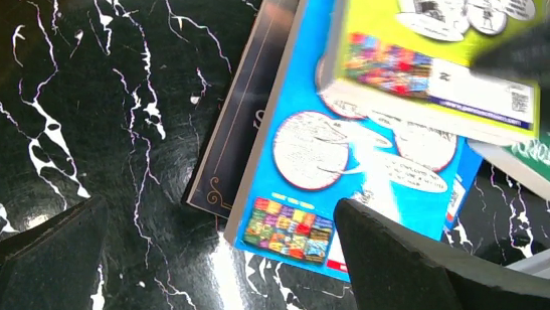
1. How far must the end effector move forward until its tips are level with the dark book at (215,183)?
71 mm.
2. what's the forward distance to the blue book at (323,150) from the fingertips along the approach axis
74 mm.
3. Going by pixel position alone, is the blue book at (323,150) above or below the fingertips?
Above.
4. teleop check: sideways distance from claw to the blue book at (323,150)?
Right: 57 mm.
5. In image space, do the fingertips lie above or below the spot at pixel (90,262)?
Above.
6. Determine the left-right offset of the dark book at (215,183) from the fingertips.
Left: 8 mm.
